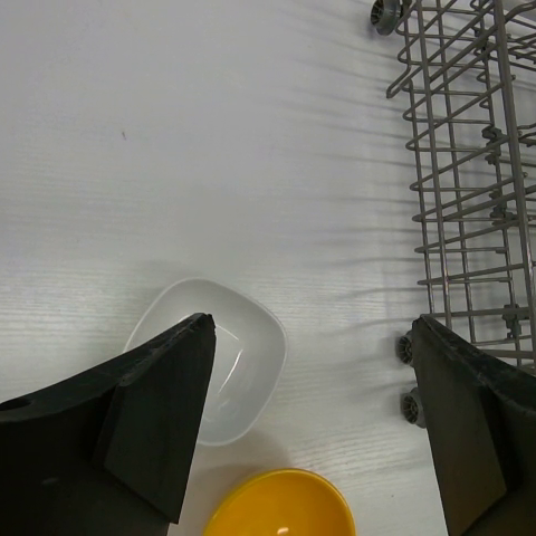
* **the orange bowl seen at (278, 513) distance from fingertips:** 236 millimetres
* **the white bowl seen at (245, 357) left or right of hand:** left
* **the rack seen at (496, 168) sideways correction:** right: 180 millimetres
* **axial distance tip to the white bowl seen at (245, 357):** 82 millimetres
